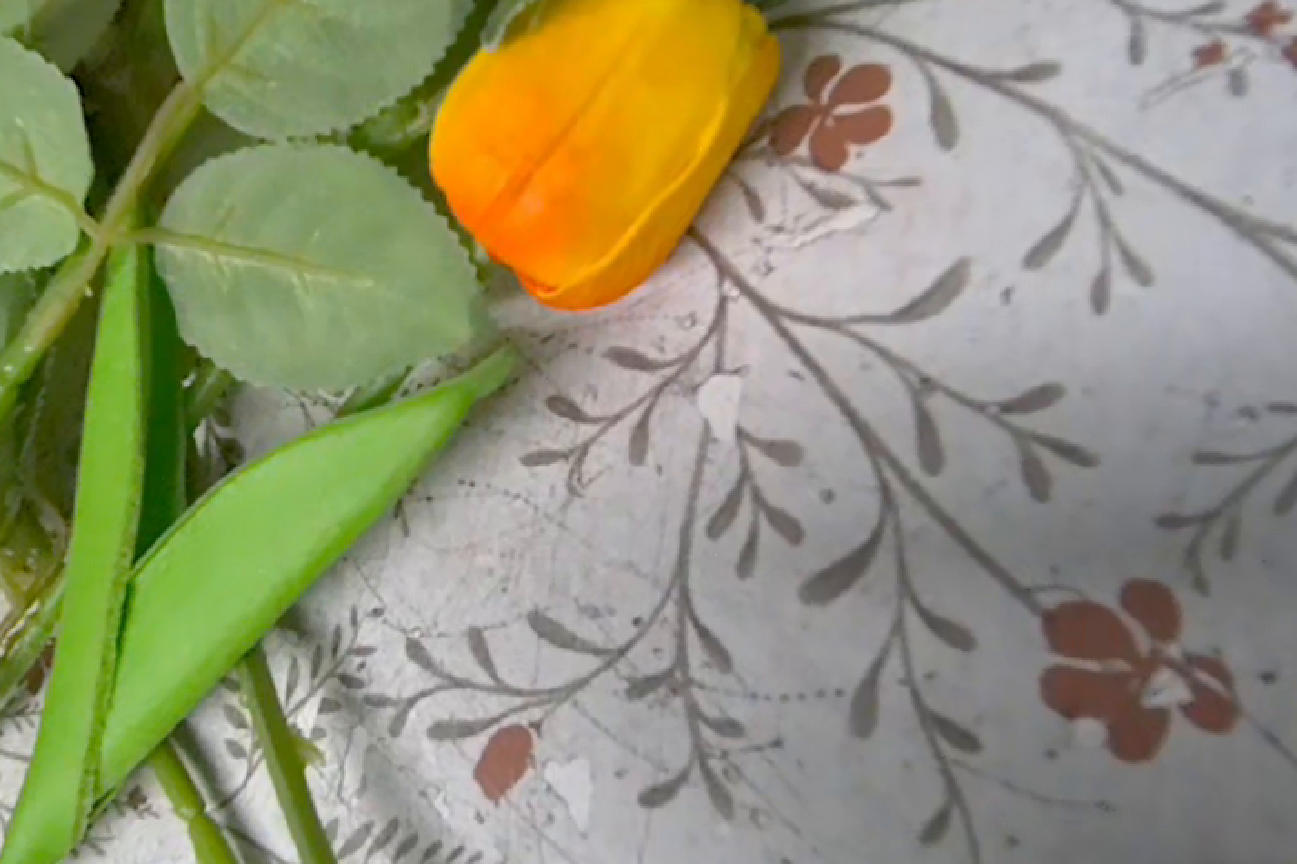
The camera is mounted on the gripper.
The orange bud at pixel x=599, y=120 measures 3 centimetres across.
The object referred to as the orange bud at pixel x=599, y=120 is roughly 4 centimetres long.
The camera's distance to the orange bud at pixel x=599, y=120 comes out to 15 centimetres.
